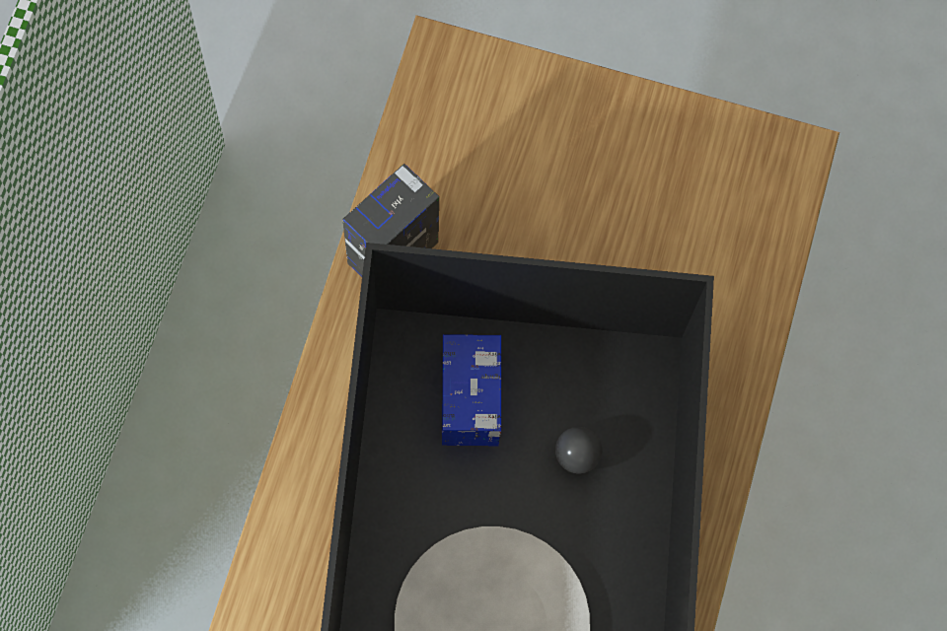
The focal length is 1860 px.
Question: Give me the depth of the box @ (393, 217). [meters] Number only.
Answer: 2.20

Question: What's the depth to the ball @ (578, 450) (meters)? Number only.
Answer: 2.23

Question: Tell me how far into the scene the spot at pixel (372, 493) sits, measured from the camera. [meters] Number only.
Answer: 2.26

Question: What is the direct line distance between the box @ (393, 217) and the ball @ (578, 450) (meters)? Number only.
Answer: 0.36

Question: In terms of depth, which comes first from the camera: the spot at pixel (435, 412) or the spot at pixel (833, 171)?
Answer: spot at pixel (435, 412)

